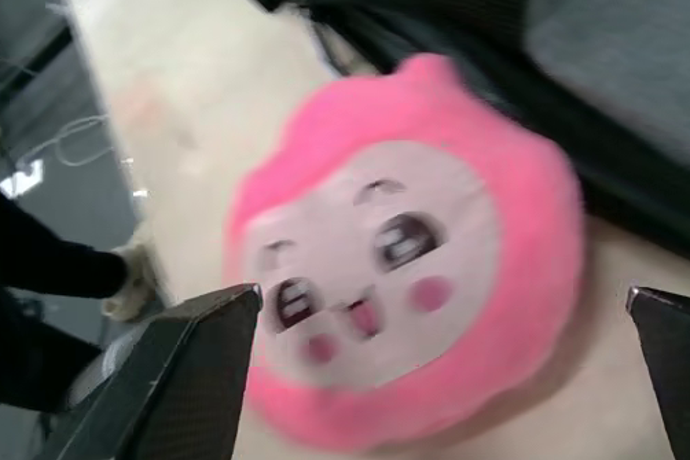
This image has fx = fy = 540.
- What width must the gripper clear to close on the pink plush toy at column 407, row 235? Use centimeters. Roughly is fine. Tell me briefly.
- It measures about 9 cm.
- Measure the straight-line distance from the pink plush toy at column 407, row 235 to the grey fabric at column 646, row 24. Use centimeters. Roughly is fine. Tell me briefly.
- ~7 cm
- Say the depth of the grey fabric at column 646, row 24. Use centimeters. Roughly is fine. Tell me briefly.
- 11 cm, roughly.
- What's the distance from my viewpoint to the pink plush toy at column 407, row 235? Use centimeters. Roughly is fine. Tell me briefly.
- That's 13 cm.
